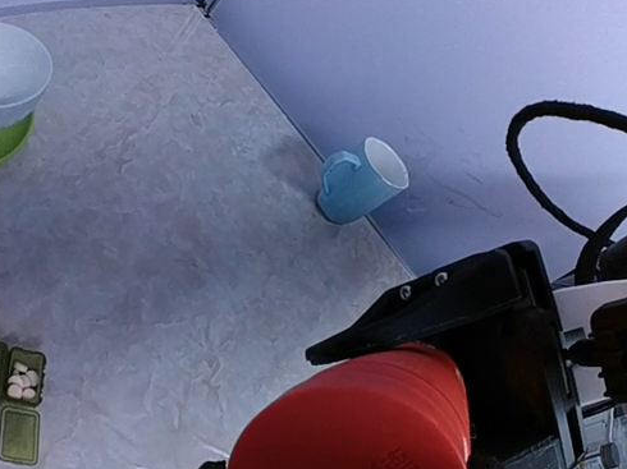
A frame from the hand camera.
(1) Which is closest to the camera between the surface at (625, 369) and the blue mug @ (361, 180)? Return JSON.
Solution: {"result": "surface at (625, 369)"}
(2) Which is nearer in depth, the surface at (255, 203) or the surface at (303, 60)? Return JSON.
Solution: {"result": "surface at (255, 203)"}
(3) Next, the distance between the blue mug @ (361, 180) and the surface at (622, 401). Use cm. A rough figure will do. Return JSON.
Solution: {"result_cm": 46}
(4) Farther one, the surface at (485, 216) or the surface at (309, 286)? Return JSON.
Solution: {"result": "surface at (485, 216)"}
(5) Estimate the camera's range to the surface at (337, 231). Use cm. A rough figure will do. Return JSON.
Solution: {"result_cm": 62}
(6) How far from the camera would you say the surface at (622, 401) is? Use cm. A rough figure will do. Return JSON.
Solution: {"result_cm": 12}
